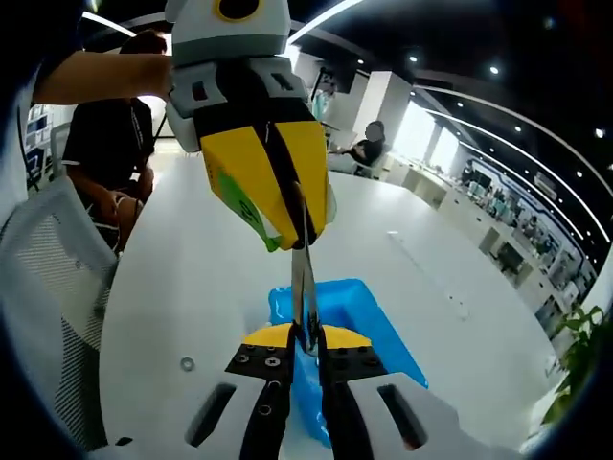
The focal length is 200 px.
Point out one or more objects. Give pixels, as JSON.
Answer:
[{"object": "thin metal tweezers", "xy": [305, 278]}]

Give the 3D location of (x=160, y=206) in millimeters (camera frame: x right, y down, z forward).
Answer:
(-300, -57, 330)

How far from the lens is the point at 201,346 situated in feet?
0.549

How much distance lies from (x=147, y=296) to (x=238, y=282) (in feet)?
0.420

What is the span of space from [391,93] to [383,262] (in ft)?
14.144

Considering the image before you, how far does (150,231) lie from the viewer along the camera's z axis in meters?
0.269

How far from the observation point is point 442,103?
3252 mm

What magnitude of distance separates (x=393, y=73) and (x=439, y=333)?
4.514 meters

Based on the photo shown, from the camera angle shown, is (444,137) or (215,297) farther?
(444,137)

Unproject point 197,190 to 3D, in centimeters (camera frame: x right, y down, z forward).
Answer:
(-26.1, -10.5, 42.2)

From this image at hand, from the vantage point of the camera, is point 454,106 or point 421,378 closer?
point 421,378

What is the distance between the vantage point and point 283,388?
0.189 ft

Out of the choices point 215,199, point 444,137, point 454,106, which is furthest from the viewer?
point 444,137

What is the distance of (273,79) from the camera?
8.7 cm

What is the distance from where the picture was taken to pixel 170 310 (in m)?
0.186

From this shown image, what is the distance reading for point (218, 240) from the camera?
0.311 m

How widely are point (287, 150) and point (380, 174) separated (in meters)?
3.853

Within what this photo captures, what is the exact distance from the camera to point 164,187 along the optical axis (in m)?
0.391
